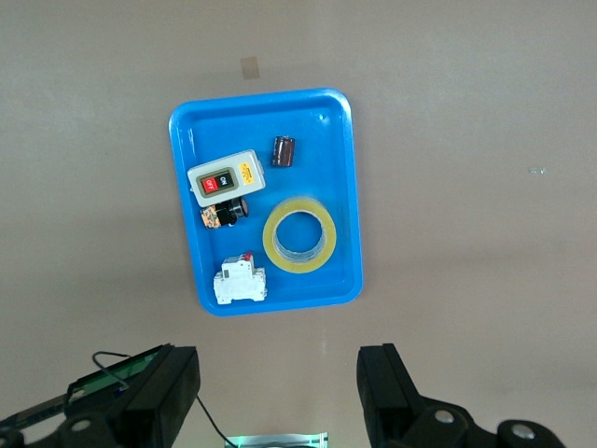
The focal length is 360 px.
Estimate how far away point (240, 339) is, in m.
0.63
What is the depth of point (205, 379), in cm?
64.2
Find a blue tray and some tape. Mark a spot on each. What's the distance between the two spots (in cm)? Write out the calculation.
Blue tray: pixel (210, 130), depth ≈ 54.6 cm
Tape: pixel (310, 260), depth ≈ 55.1 cm
Difference across the image ≈ 24.9 cm
Depth difference = 55.1 − 54.6 = 0.5 cm
Straight-line distance = √(difference across the image² + depth difference²) = √(24.9² + 0.5²) = 24.9 cm
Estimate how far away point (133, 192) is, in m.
0.56
